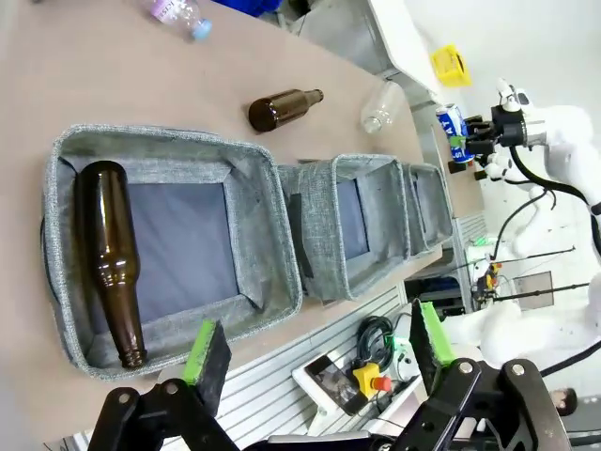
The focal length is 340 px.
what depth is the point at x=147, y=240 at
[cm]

Approx. 36.0 cm

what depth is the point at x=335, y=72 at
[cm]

Approx. 76.7 cm

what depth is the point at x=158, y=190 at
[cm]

Approx. 37.9 cm

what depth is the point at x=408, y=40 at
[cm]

Approx. 141.0 cm

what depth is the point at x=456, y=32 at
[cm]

Approx. 198.4 cm

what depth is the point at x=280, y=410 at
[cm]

Approx. 62.8 cm

